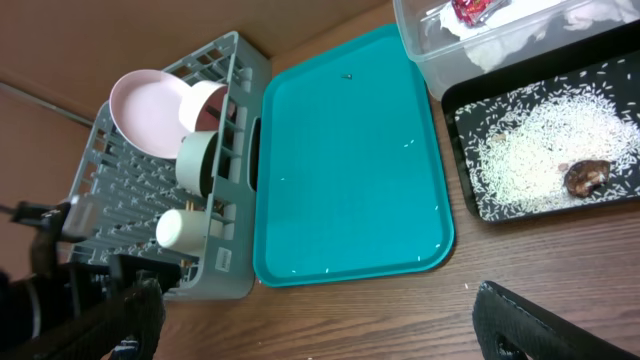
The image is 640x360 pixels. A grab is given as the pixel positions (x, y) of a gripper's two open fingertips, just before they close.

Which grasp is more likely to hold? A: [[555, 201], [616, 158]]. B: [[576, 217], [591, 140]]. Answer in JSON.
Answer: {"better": "A", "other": "blocked"}

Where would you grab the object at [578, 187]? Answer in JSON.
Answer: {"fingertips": [[543, 200], [627, 154]]}

